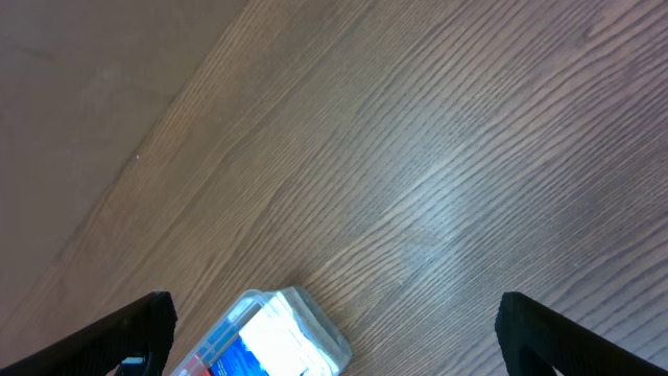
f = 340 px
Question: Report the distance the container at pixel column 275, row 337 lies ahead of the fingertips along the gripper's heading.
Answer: 213 millimetres

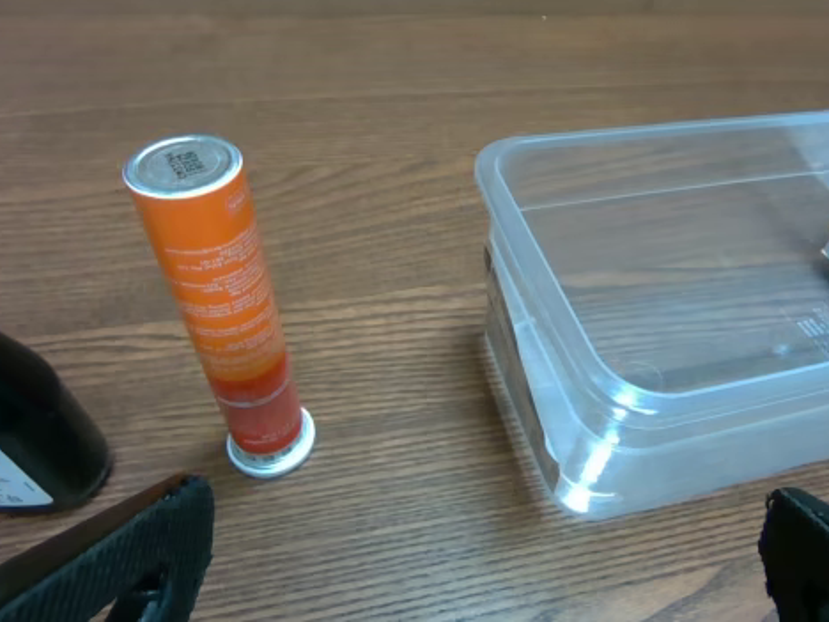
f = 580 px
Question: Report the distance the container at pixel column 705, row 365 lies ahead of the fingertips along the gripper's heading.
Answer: 175 millimetres

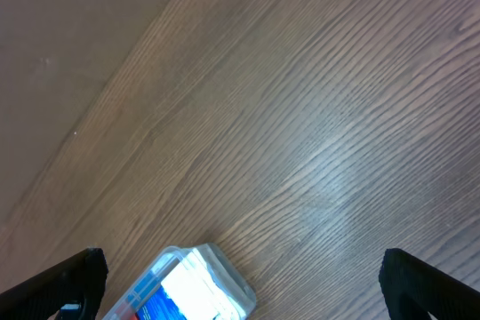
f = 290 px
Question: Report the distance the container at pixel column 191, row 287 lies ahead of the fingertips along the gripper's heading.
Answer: 214 millimetres

